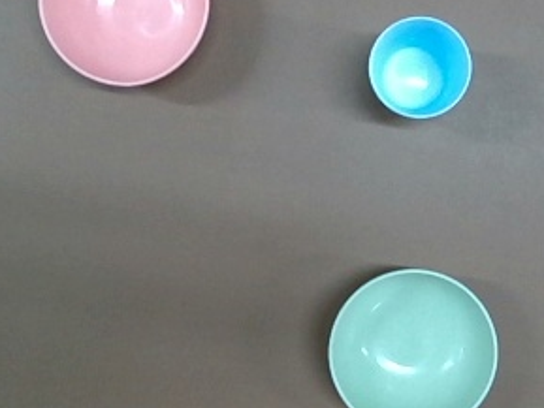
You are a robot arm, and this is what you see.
Q: Judging by the image, how wide do you think the blue bowl at pixel (420, 62) is? [millimeters]
A: The span of the blue bowl at pixel (420, 62) from edge to edge is 82 millimeters.
Q: How far is the blue bowl at pixel (420, 62) to the green bowl at pixel (413, 350)? [millimeters]
A: A string stretched from the blue bowl at pixel (420, 62) to the green bowl at pixel (413, 350) would measure 245 millimeters.
